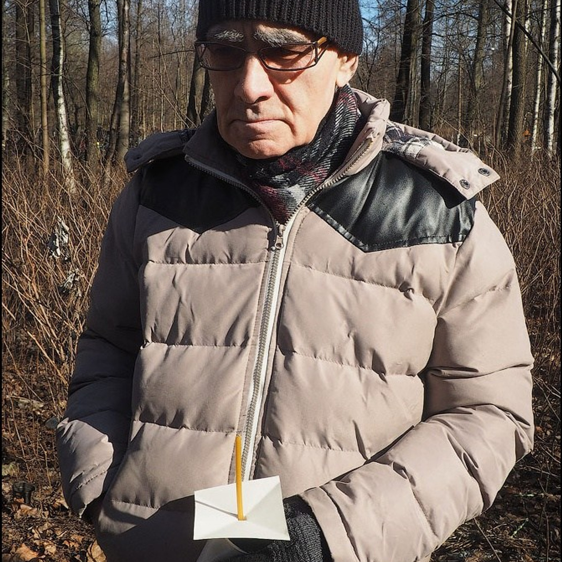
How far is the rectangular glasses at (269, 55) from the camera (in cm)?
83.3
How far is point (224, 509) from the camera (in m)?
0.794
